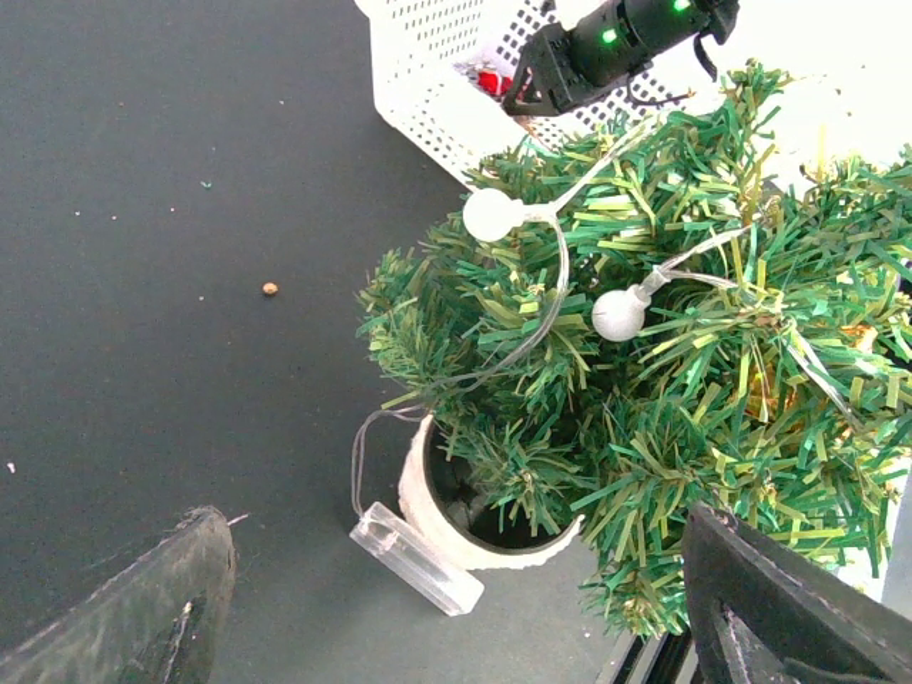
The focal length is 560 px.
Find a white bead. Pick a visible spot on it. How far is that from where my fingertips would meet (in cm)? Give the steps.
Where the fingertips would meet: pixel (461, 538), depth ≈ 9.6 cm
White bead: pixel (619, 312), depth ≈ 16.0 cm
Ahead = object depth - fingertip depth = 16.0 - 9.6 = 6.4 cm
Right of the fingertips ≈ 4.5 cm
Down from the fingertips ≈ -4.2 cm
Distance = √(ahead² + right² + down²) = √(6.4² + 4.5² + (-4.2)²) = 8.9 cm
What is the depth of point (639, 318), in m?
0.16
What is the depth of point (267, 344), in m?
0.36
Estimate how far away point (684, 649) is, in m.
0.36
